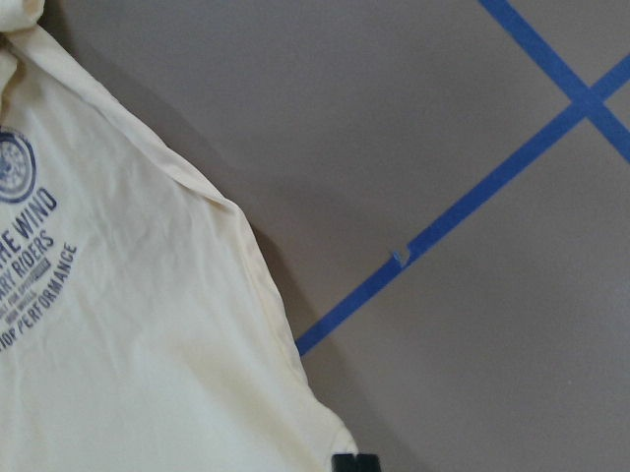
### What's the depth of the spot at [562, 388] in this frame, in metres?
0.254

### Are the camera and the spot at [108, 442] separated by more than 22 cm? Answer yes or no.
yes

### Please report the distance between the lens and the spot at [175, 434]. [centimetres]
27.3

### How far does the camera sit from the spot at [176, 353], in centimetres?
26.9

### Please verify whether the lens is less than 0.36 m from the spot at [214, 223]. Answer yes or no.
yes

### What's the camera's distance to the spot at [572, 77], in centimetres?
23.5

